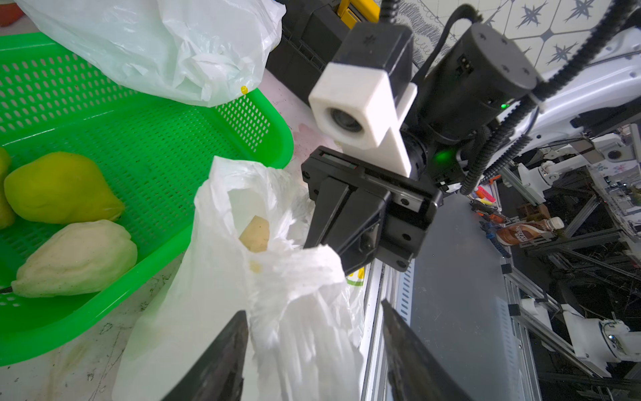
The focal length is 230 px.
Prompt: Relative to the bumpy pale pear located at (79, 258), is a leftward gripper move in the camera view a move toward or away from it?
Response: toward

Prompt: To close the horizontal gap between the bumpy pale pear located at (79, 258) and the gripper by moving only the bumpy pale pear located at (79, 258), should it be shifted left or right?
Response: right

